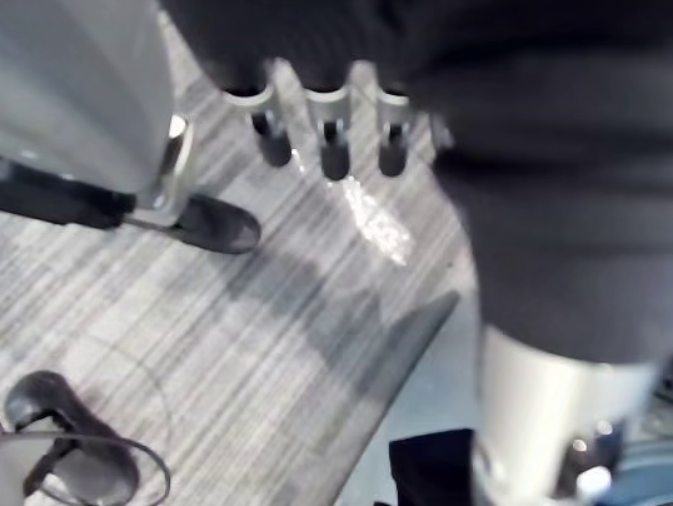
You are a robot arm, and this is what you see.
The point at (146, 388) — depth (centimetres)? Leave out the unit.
49.7

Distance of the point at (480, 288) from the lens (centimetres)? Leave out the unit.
6.3

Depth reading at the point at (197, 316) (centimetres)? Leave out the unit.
51.9

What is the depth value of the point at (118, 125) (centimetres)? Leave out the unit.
15.8

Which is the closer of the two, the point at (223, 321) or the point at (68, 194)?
point at (68, 194)

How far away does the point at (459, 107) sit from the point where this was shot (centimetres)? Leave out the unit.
5.0

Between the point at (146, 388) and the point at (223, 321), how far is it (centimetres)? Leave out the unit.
12.1

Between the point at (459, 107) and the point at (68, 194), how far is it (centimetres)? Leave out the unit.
21.4

